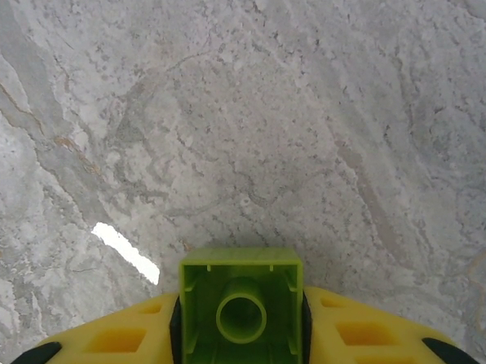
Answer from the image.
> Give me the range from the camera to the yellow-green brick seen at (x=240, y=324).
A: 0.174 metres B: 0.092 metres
B
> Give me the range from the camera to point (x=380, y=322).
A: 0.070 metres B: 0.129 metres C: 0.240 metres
A
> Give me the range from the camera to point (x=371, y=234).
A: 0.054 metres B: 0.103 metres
B
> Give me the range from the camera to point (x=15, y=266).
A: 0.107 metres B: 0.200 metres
A
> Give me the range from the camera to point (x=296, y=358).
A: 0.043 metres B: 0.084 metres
B
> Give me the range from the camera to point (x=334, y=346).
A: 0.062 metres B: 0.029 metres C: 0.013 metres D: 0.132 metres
A
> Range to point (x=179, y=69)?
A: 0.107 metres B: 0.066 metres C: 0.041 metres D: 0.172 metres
A
